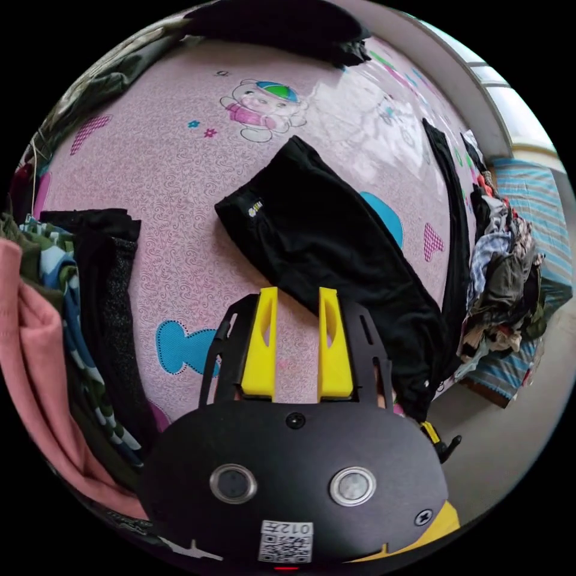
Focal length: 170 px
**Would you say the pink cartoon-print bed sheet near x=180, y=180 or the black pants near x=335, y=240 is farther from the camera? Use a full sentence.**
In this photo, of the pink cartoon-print bed sheet near x=180, y=180 and the black pants near x=335, y=240, the more distant one is the black pants.

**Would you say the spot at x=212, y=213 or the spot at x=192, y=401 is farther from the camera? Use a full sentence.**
In this photo, of the spot at x=212, y=213 and the spot at x=192, y=401, the more distant one is the spot at x=192, y=401.

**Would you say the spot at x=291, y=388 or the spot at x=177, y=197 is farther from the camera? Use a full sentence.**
In this photo, of the spot at x=291, y=388 and the spot at x=177, y=197, the more distant one is the spot at x=291, y=388.

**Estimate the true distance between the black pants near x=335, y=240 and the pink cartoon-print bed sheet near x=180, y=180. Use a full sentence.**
The 3D distance between the black pants near x=335, y=240 and the pink cartoon-print bed sheet near x=180, y=180 comes to 22.8 centimeters.

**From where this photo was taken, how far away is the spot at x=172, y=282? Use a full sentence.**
The spot at x=172, y=282 has a depth from the camera of 18.0 centimeters.

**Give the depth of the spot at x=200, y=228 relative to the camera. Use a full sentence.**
The spot at x=200, y=228 has a depth from the camera of 17.8 centimeters.

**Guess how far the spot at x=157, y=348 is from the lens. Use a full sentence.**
The estimated depth of the spot at x=157, y=348 from the camera is 18.4 centimeters.

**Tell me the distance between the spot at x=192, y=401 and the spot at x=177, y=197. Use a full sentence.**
A string stretched from the spot at x=192, y=401 to the spot at x=177, y=197 would measure 29.9 centimeters.

